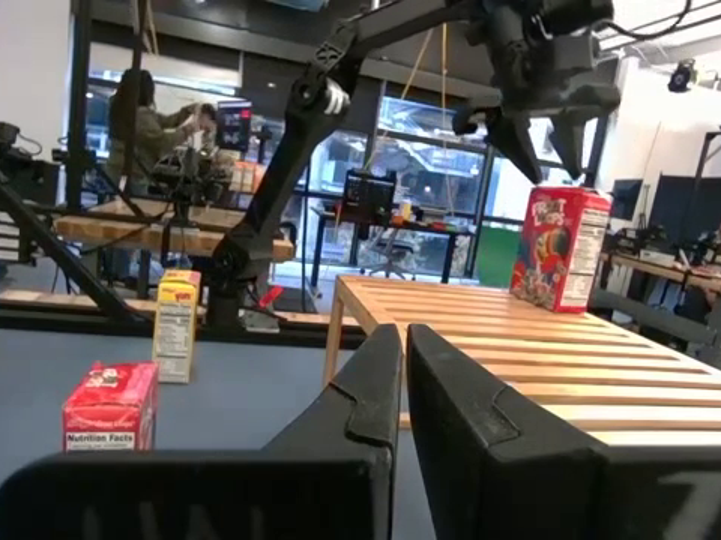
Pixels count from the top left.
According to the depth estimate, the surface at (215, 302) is 747mm from the camera.
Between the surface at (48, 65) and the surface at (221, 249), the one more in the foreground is the surface at (221, 249).
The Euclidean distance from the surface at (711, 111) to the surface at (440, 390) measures 4196mm.
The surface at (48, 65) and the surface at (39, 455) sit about 2863mm from each other.
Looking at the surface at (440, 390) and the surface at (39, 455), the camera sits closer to the surface at (440, 390).
